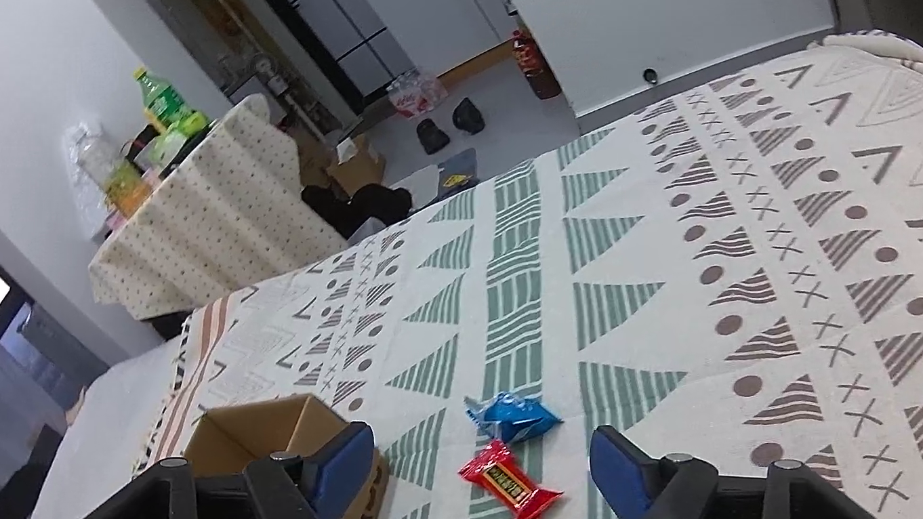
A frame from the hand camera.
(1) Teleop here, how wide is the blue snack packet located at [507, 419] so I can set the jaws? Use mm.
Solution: 31 mm
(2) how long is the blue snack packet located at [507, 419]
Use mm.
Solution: 50 mm
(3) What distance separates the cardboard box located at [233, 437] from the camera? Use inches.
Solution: 16 in
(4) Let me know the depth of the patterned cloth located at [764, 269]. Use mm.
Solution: 303 mm
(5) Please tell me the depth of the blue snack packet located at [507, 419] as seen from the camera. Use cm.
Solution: 31 cm
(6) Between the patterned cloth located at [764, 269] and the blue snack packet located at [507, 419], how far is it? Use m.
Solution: 0.20 m
